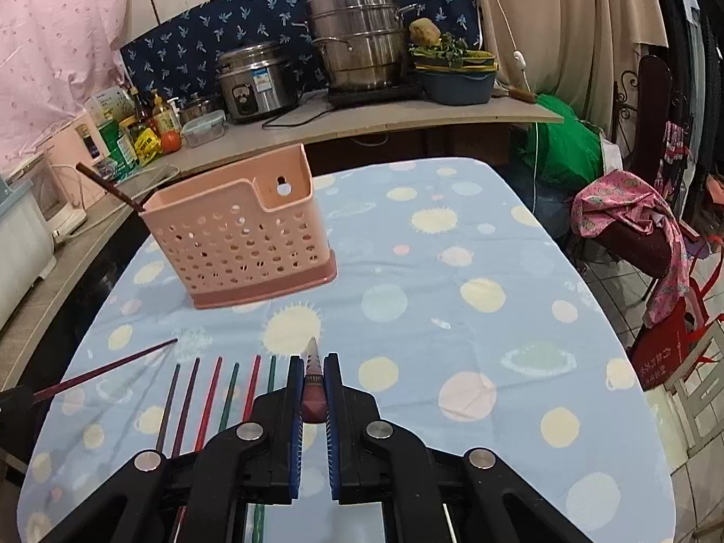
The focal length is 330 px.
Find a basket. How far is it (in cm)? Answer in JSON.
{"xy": [241, 241], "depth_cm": 33.8}
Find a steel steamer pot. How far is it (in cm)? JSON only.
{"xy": [357, 39], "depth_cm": 71.3}
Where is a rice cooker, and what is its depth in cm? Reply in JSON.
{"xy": [253, 82], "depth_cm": 88.3}
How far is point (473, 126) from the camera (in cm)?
75.9
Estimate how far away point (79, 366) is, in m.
0.381
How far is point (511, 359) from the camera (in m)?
0.246
